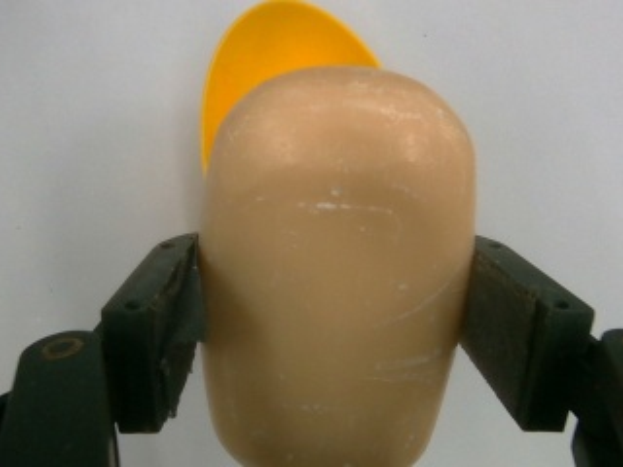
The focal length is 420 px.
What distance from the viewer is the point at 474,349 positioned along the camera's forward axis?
9.2 cm

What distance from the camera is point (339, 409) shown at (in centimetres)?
8.7

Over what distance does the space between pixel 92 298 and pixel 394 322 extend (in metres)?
0.156

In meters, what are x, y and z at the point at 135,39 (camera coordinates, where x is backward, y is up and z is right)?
(-0.199, 0.094, -0.085)

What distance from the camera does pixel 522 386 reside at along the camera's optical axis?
77mm

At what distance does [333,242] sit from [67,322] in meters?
0.161

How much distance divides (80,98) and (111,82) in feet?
0.053

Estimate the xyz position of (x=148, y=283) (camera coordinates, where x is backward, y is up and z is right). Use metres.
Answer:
(-0.074, -0.009, -0.029)

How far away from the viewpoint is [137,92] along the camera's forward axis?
0.647ft

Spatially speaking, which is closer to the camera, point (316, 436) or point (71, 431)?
point (71, 431)

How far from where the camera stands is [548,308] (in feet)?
0.232

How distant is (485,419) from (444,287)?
0.523ft

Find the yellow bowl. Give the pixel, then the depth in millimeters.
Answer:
[265,67], 199 millimeters

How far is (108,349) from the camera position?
65 millimetres

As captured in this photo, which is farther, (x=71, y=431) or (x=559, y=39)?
(x=559, y=39)

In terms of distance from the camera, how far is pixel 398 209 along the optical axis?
0.262ft

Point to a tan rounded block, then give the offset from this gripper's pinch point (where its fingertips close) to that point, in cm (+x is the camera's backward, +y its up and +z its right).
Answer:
(337,283), offset (3.1, -0.3, 0.3)

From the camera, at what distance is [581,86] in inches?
9.14

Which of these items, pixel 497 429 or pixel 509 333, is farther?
pixel 497 429
